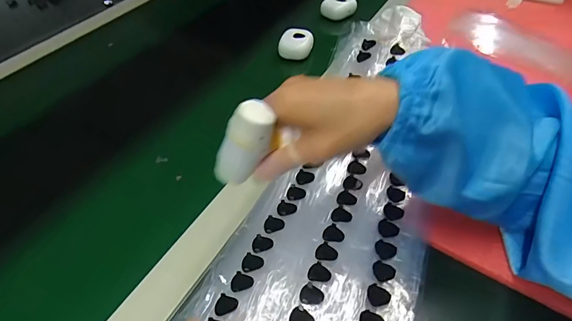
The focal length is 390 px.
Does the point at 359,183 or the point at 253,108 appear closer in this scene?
the point at 253,108

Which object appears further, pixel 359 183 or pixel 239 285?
pixel 359 183

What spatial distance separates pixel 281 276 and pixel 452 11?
20.29 inches

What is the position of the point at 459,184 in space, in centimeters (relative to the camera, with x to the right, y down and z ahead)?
(11.9, 1.6, 26.6)

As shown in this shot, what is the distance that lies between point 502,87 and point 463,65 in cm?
3.7

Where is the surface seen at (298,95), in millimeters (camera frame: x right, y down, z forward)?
(8, -43, 255)

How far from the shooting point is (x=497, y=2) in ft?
2.091

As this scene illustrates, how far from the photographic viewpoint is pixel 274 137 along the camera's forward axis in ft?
0.880

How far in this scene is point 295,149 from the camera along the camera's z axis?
263 millimetres

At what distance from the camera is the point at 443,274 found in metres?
0.320

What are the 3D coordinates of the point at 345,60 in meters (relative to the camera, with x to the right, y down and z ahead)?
(0.073, -0.122, 0.472)

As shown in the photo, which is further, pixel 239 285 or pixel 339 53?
pixel 339 53

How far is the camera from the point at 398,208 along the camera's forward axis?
342 millimetres

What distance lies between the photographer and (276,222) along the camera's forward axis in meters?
0.337

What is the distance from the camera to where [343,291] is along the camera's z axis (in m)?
0.292

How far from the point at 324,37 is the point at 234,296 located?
0.486m

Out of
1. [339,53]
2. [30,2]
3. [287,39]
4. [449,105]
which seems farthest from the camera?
[30,2]

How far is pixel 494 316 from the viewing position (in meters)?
0.300

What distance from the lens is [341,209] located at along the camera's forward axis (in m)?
0.342

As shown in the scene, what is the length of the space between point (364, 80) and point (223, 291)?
0.609 ft

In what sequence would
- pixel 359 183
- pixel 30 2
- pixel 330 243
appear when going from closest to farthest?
1. pixel 330 243
2. pixel 359 183
3. pixel 30 2

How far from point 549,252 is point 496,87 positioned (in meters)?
0.118

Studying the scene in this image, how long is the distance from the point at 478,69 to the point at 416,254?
15.1 cm
